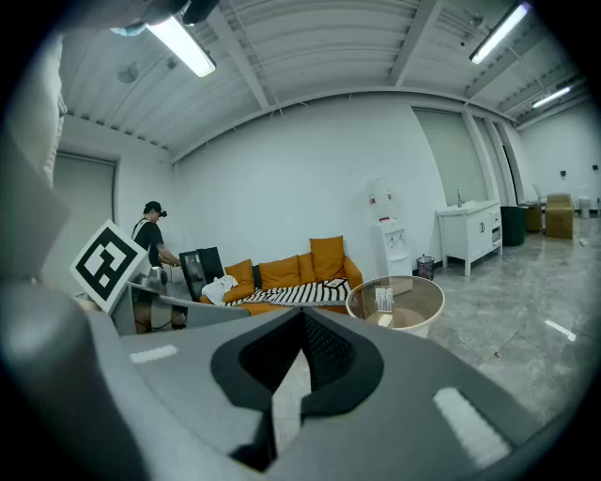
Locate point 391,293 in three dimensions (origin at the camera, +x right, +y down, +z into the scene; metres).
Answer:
(0.455, 0.282, 0.624)

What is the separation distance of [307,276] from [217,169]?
1.996 metres

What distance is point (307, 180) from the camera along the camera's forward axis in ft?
5.439

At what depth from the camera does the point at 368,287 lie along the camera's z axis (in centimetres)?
101.3

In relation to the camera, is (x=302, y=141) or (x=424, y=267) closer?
(x=424, y=267)

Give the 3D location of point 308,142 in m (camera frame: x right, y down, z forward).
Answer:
(0.089, -1.229, 1.614)

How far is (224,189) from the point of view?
183.4 cm

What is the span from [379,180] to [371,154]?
1.612ft

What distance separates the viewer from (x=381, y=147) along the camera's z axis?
1473 millimetres

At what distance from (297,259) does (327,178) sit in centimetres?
104.1

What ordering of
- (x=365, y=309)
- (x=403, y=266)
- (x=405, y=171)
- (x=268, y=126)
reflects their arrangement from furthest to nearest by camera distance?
(x=268, y=126) > (x=405, y=171) > (x=403, y=266) > (x=365, y=309)

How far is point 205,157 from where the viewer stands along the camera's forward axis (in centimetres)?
184.6

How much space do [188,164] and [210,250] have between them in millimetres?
1602

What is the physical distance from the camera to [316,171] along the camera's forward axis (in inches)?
64.21

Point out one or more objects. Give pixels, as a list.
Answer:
- person (150,236)

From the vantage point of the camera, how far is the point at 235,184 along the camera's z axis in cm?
180.4

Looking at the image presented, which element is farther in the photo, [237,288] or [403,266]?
[237,288]

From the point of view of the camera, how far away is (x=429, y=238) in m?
1.464
